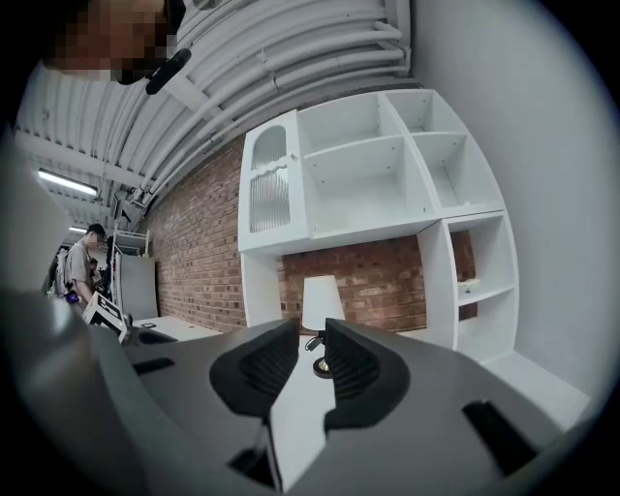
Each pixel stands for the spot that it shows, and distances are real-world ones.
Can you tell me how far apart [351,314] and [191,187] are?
208.4 cm

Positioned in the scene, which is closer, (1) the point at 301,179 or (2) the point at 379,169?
(1) the point at 301,179

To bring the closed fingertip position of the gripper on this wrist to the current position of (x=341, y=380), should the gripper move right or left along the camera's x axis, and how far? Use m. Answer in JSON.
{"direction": "right", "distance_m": 0.027}

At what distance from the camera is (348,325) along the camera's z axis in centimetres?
9.4

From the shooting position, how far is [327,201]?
728mm

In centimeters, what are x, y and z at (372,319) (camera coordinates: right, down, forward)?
(29.7, 35.7, 65.3)

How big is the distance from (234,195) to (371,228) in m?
1.10

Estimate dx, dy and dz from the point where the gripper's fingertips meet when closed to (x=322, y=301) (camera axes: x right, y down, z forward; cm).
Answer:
(3.9, 13.1, 36.9)

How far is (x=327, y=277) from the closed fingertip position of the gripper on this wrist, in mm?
409

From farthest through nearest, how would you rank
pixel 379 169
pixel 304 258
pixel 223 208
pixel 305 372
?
pixel 223 208 > pixel 304 258 > pixel 379 169 > pixel 305 372

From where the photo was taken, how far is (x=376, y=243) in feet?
2.27

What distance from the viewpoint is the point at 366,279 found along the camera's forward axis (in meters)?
0.69

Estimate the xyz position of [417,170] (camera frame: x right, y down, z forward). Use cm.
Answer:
(35.4, -25.9, 40.1)

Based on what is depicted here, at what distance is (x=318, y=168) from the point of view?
23.00 inches

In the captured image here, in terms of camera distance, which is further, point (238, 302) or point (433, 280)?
point (238, 302)

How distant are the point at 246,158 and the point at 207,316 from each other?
4.130 ft

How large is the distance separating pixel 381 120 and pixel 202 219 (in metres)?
1.57

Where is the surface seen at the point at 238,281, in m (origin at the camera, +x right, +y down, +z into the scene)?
(-0.517, 0.241, 0.949)

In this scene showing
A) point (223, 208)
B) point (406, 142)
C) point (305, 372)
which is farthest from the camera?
point (223, 208)

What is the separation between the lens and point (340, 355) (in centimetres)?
8.5

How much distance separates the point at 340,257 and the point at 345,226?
162 millimetres

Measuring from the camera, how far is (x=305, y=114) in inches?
22.91

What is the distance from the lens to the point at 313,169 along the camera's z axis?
587 mm

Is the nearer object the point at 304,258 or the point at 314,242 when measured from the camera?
the point at 314,242

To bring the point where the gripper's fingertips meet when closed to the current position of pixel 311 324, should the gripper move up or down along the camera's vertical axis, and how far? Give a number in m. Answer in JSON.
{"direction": "down", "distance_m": 0.208}

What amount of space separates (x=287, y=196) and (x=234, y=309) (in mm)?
901

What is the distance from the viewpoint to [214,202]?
3.793ft
